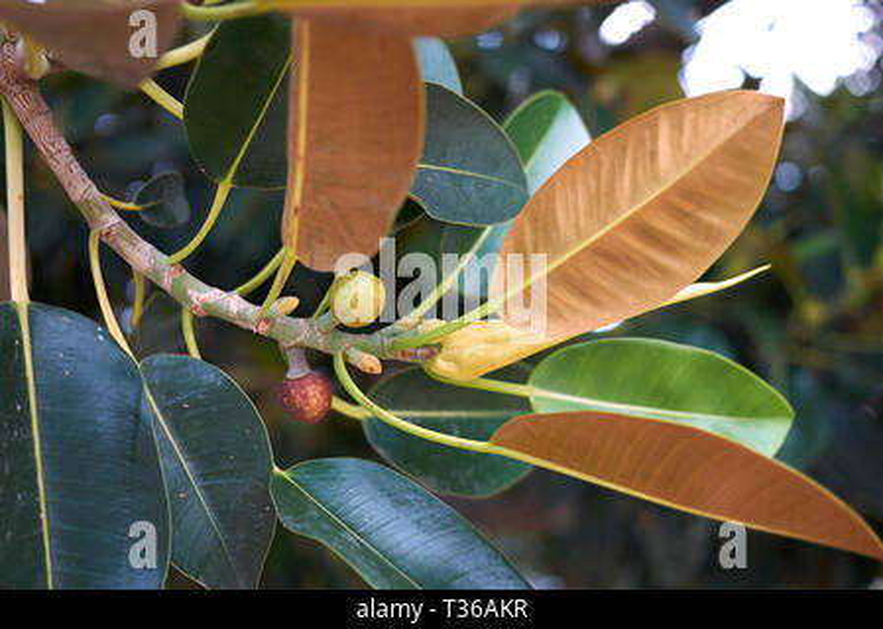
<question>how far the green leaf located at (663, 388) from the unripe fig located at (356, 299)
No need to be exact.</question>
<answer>roughly 13 cm</answer>
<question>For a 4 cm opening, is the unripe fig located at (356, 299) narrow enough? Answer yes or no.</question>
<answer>Yes.</answer>
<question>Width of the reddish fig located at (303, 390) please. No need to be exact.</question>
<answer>2 cm wide.</answer>
